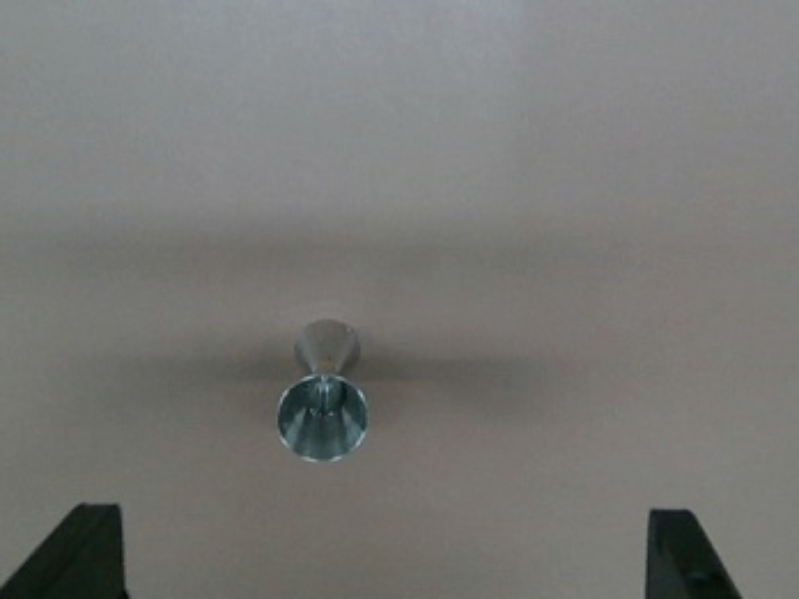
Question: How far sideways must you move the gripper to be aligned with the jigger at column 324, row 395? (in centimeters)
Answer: 5.8 cm to the left

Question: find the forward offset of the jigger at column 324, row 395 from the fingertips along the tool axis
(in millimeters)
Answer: ~327 mm

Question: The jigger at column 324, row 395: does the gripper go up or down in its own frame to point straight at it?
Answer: down

